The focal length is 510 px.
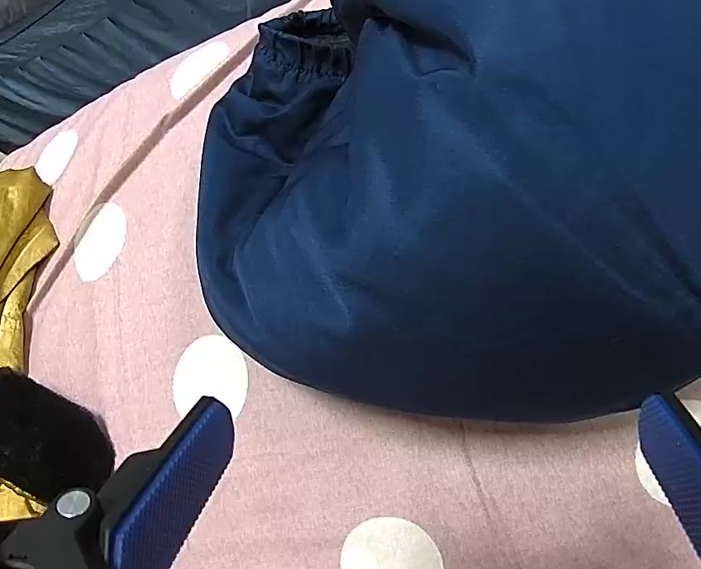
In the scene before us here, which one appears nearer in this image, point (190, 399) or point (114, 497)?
point (114, 497)

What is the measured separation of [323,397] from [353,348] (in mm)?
158

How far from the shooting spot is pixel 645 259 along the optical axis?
14.7 cm

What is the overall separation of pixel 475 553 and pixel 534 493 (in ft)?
0.185

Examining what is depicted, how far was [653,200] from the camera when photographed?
0.139 meters

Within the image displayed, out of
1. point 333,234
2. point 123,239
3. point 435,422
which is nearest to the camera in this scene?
point 333,234

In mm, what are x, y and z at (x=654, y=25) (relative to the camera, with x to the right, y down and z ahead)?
(96, -84, 127)

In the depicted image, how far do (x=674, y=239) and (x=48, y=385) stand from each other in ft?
1.718

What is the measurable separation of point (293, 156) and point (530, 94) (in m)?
0.256

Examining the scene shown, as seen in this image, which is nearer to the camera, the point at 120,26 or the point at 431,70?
the point at 431,70

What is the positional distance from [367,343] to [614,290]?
0.315 feet

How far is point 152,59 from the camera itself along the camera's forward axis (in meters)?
1.110

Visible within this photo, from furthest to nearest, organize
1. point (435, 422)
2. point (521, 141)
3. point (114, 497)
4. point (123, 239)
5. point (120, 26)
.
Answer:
point (120, 26), point (123, 239), point (435, 422), point (521, 141), point (114, 497)

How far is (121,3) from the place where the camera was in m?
0.919

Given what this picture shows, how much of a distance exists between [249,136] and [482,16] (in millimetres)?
258

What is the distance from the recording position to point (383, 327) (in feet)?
0.630

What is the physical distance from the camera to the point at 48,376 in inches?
17.46

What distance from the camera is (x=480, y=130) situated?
0.149m

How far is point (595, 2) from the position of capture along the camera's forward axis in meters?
0.131

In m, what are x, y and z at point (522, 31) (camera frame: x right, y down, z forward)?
(0.051, -0.079, 0.138)

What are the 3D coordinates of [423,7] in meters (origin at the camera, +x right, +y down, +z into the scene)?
(0.023, -0.098, 0.161)

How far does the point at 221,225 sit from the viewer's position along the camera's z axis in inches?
12.51

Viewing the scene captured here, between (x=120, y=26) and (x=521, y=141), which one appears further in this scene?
(x=120, y=26)
